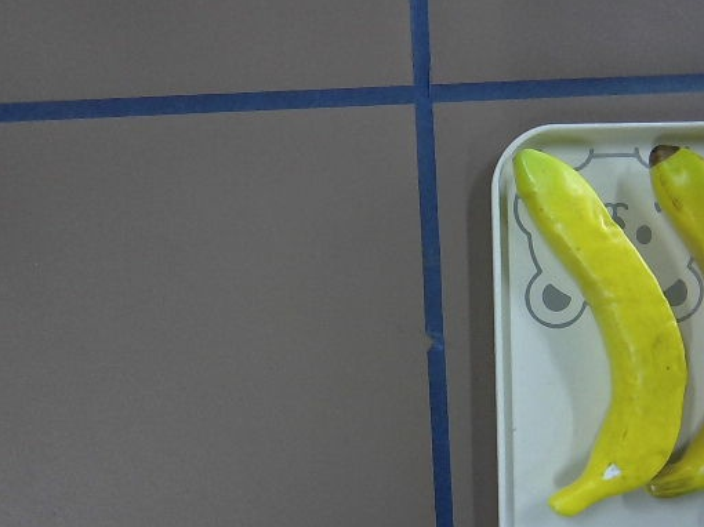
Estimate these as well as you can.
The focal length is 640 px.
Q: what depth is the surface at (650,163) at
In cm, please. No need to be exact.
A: 35 cm
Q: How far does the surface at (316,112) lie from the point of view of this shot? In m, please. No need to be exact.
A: 0.35 m
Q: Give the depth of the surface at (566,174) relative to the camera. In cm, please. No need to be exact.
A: 33 cm
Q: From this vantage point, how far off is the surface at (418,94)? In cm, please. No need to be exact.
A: 35 cm
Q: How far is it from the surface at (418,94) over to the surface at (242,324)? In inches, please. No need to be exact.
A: 6 in
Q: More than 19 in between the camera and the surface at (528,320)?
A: no
